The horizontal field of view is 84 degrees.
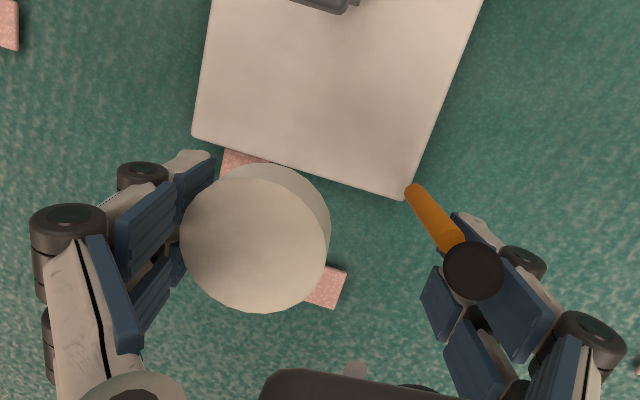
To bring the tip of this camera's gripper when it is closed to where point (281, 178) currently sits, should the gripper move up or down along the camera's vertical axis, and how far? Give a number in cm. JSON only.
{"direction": "up", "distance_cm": 2.4}

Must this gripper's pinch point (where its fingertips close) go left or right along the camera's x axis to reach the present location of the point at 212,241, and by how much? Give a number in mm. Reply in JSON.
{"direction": "left", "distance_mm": 39}

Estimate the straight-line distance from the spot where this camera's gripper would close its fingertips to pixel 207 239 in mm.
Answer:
48

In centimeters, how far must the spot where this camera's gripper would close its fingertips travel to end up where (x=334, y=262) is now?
8.0

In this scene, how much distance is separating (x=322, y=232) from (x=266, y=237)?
1.9 centimetres

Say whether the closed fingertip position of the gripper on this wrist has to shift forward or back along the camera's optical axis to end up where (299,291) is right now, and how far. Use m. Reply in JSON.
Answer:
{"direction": "back", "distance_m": 0.023}

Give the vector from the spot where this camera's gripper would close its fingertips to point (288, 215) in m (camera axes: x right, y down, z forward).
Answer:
(-0.012, -0.012, -0.032)

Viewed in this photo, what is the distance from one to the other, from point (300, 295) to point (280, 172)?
0.044 m

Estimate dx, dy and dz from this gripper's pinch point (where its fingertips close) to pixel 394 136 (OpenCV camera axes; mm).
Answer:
(35, -49, 30)

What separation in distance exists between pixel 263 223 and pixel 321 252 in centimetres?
2.2

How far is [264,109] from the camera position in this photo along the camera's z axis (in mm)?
181

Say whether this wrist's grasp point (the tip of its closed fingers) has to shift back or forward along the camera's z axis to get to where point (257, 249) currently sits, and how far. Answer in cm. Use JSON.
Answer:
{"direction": "back", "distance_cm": 2.7}

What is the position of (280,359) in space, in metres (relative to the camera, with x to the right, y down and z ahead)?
(-0.028, 0.113, 0.254)

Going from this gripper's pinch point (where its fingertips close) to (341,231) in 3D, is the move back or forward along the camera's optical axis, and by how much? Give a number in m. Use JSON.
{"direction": "forward", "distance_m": 0.069}

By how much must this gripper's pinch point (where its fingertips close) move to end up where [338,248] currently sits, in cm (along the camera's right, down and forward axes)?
(1.0, 1.3, 7.3)

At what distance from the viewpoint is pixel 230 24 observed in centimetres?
17.0

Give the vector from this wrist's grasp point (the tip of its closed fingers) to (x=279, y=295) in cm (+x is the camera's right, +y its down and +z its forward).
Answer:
(-1.6, 1.7, -2.2)

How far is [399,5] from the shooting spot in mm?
160

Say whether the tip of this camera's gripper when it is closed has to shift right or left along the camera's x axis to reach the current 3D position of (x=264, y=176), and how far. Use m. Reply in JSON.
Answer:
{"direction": "left", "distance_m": 0.020}

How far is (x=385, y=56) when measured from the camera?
0.549 feet
